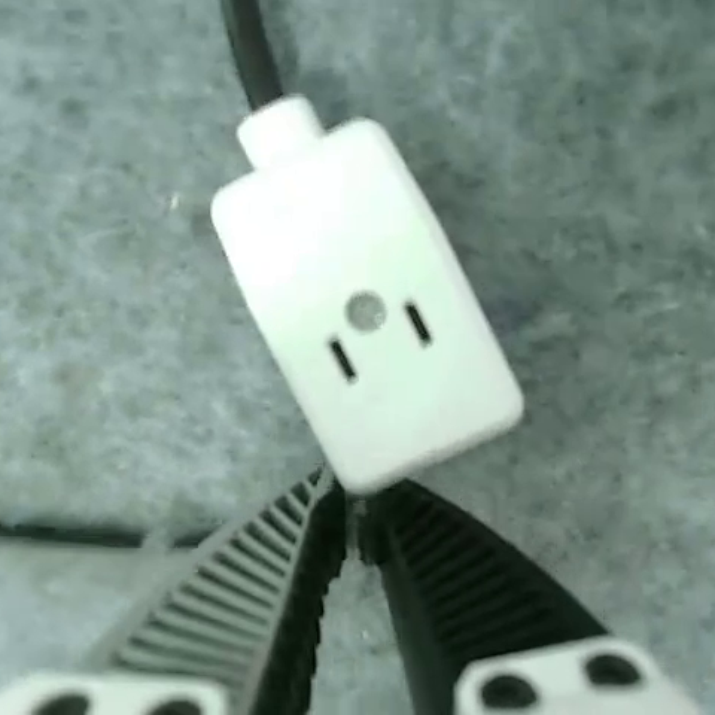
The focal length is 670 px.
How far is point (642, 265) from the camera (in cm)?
12.8
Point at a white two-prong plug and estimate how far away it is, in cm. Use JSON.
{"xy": [410, 413], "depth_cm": 9.5}
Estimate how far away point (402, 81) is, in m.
0.118
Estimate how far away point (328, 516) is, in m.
0.112
